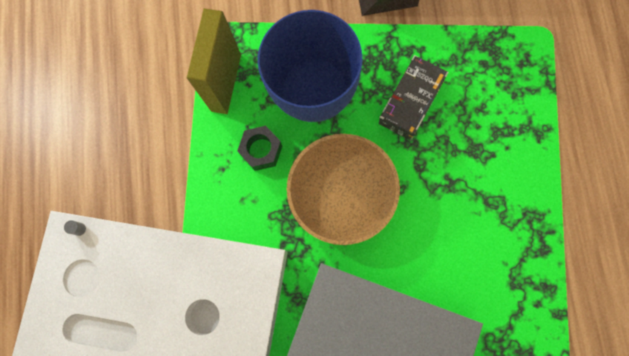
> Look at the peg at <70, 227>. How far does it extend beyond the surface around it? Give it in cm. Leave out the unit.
1.5
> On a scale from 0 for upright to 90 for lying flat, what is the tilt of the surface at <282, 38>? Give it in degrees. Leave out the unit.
5
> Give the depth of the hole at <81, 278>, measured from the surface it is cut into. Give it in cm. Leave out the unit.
0.3
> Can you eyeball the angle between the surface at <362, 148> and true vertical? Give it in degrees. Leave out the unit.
21
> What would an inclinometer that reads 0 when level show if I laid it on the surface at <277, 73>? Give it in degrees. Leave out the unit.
73
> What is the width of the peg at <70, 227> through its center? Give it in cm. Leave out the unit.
1.1
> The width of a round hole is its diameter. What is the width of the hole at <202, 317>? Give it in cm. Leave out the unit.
2.7
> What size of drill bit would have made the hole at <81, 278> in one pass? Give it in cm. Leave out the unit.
3.0
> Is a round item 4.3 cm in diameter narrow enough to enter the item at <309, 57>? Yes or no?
Yes.
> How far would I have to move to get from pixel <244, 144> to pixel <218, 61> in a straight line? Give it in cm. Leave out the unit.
7.2
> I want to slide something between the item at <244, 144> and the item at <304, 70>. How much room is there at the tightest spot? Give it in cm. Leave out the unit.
2.0
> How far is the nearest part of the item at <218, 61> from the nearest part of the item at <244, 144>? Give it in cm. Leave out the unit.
2.7
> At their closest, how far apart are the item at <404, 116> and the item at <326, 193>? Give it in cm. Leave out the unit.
2.4
